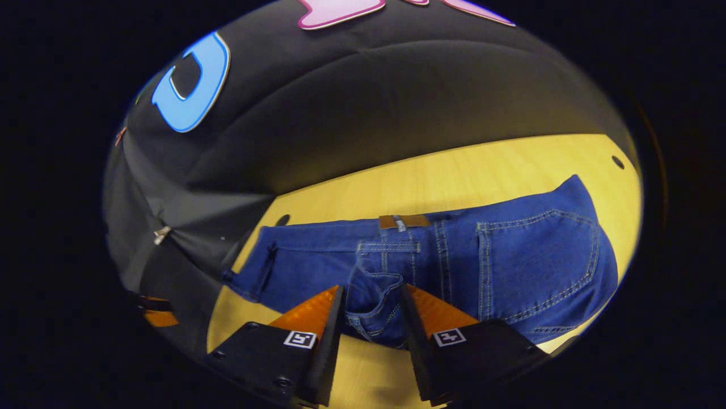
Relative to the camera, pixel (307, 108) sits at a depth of 24.7 cm.
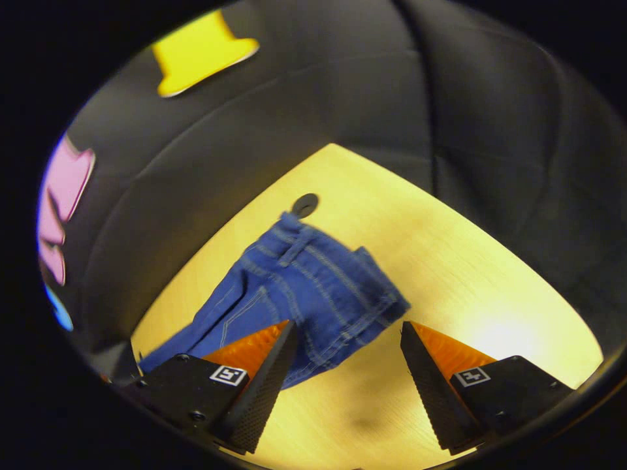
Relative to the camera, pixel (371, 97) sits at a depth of 25.3 cm.
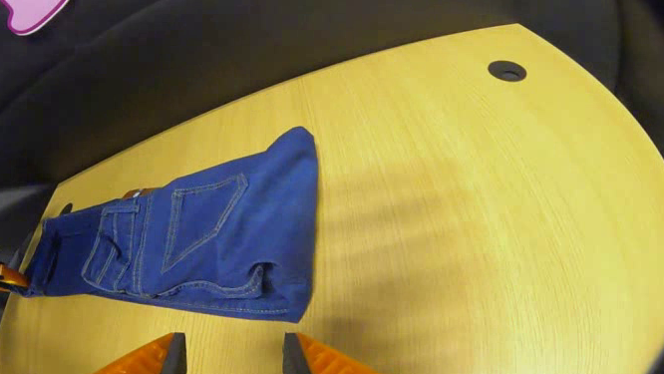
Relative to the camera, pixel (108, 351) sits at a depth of 27.5 cm.
